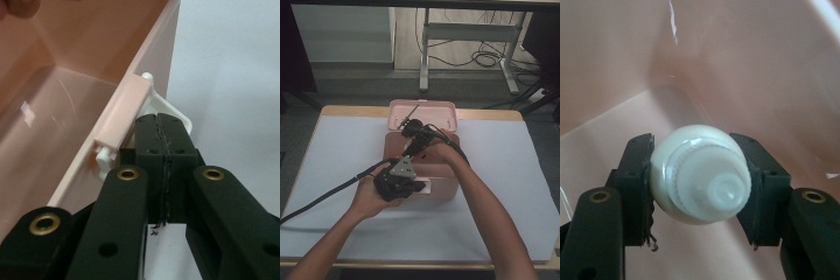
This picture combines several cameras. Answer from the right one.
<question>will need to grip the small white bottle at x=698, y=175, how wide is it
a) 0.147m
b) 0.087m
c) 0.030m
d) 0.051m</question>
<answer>c</answer>
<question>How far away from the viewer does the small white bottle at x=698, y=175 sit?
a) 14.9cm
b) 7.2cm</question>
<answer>b</answer>
